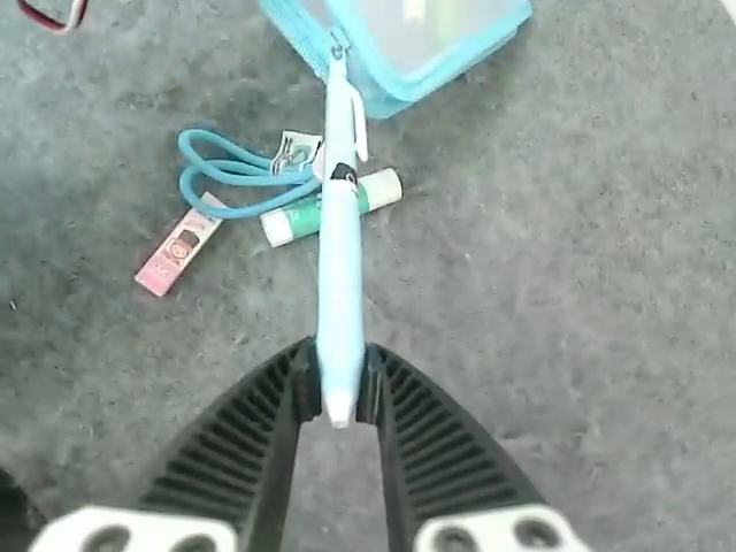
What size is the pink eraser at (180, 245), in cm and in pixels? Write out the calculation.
Physical size: about 4.8 cm
Endpoints: (147, 288), (205, 215)
Apparent size = sqrt((205 - 147)^2 + (288 - 215)^2) = 93 px
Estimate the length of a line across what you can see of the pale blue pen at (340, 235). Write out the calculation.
Physical size: about 1.2 cm
Endpoints: (320, 235), (360, 236)
Apparent size = sqrt((360 - 320)^2 + (236 - 235)^2) = 40 px
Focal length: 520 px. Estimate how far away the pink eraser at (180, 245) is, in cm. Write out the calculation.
Distance from the camera = focal length * physical size / apparent size = 520 * 4.8 / 93 = 26.8 cm
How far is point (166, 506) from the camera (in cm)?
7.9
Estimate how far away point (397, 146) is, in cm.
32.2
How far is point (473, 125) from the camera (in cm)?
33.7
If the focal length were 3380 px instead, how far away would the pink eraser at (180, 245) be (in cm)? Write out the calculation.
Distance from the camera = focal length * physical size / apparent size = 3380 * 4.8 / 93 = 174.5 cm
